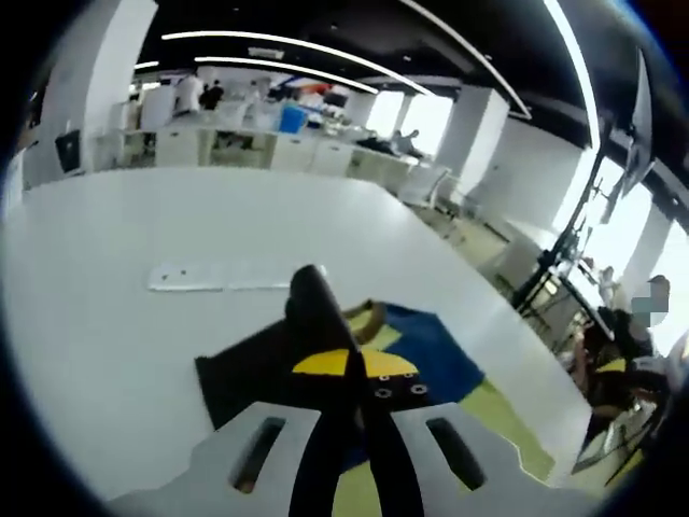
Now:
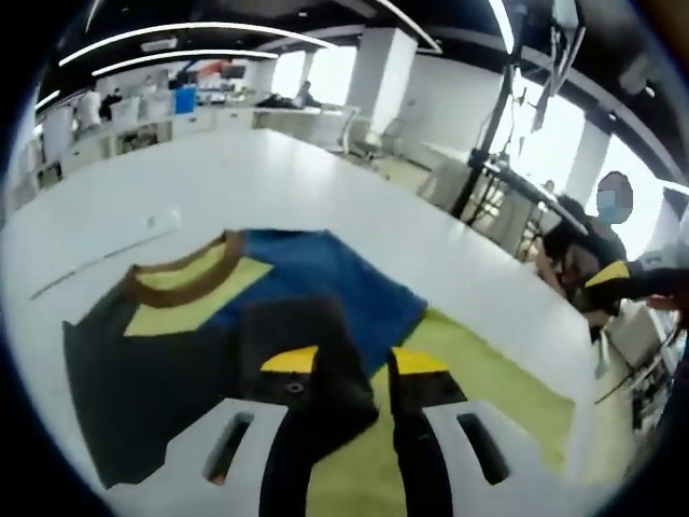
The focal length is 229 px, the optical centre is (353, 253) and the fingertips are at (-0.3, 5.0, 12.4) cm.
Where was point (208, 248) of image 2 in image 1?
[360, 310]
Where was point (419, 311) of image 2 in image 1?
[478, 380]
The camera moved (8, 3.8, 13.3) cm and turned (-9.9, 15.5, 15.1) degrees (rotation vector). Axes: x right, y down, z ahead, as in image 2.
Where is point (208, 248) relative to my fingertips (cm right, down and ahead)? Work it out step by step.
Same point in image 1: (360, 310)
Lens distortion: too large to triangulate
Depth ~ 20.0 cm
Right of the camera ~ -14.8 cm
Down from the camera ~ -0.5 cm
Offset = (right, down, depth) - fingertips = (-14.8, -0.5, 20.0) - (-0.3, 5.0, 12.4) = (-14.5, -5.5, 7.6) cm
Would closing now pinch that exact spot? no
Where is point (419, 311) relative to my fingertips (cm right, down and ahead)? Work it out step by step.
Same point in image 1: (478, 380)
Lens distortion: too large to triangulate
Depth ~ 19.1 cm
Right of the camera ~ 5.8 cm
Down from the camera ~ 5.1 cm
Offset = (right, down, depth) - fingertips = (5.8, 5.1, 19.1) - (-0.3, 5.0, 12.4) = (6.1, 0.1, 6.7) cm
Would closing now pinch that exact spot? no
